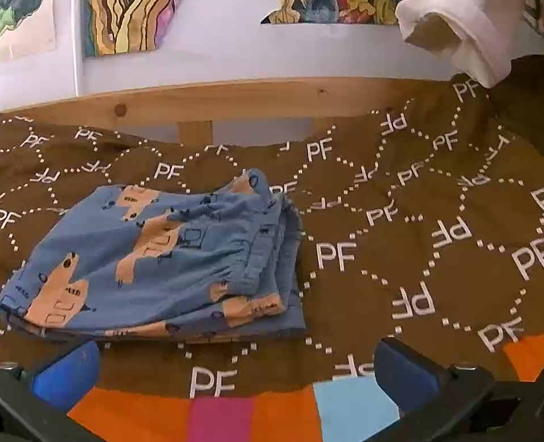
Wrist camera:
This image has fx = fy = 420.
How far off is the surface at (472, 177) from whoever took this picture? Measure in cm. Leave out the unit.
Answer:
35.0
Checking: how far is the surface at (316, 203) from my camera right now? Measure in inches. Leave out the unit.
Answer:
16.7
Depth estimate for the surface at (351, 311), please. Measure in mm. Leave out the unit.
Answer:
296
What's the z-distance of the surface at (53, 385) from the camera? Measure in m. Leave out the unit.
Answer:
0.091
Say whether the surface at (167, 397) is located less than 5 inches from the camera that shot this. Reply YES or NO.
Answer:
NO
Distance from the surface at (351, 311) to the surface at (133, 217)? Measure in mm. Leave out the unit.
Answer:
202
